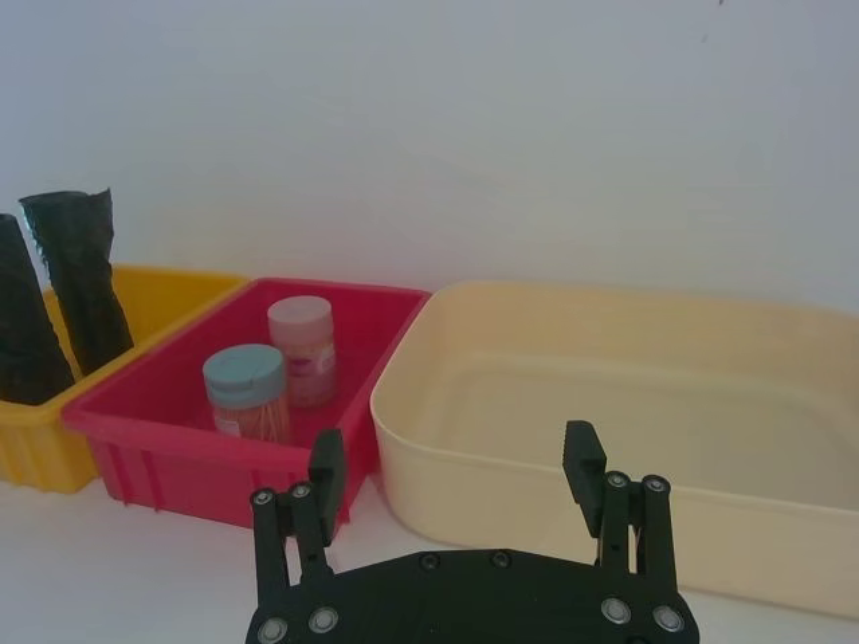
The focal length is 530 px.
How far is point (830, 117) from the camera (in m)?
0.41
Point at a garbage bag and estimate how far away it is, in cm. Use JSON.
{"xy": [70, 222], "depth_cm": 41.4}
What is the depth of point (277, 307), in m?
0.42
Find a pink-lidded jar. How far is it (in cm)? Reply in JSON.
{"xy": [299, 321], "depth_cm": 39.7}
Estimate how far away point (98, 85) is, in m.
0.54
